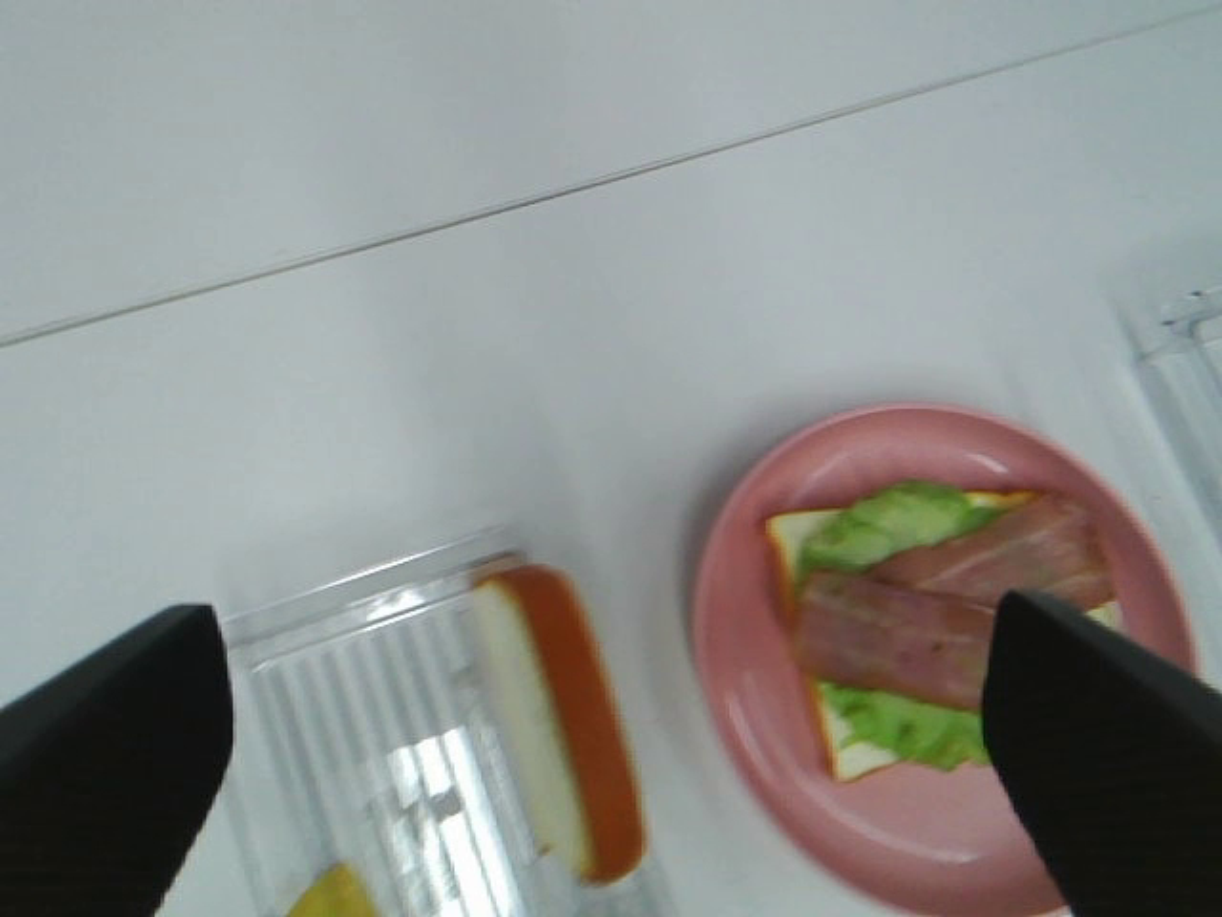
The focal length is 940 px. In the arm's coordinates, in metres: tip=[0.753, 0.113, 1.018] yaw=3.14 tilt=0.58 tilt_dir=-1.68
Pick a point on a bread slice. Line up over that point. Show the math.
Bread slice: pixel (556, 717)
Spot straight below the gripper: (556, 641)
Offset right in the picture ≈ 0.000 m
Offset up in the picture ≈ -0.021 m
Picture right, in the arm's axes = (cos(yaw), sin(yaw)) = (cos(3.14), sin(3.14)) = (-1.000, 0.002)
Picture up, in the arm's axes = (-sin(yaw), cos(yaw)) = (-0.002, -1.000)
Move = offset right × picture right + offset up × picture up = 0.000 × (-1.000, 0.002) + (-0.021) × (-0.002, -1.000) = (0.000, 0.021) m
Target = tip + move = (0.753, 0.113) + (0.000, 0.021) = (0.753, 0.134) m
Distance to move = √(0.000² + 0.021²) = 0.021 m
Lined up already (within 0.02 m)? 0.021 ≥ 0.02, so no
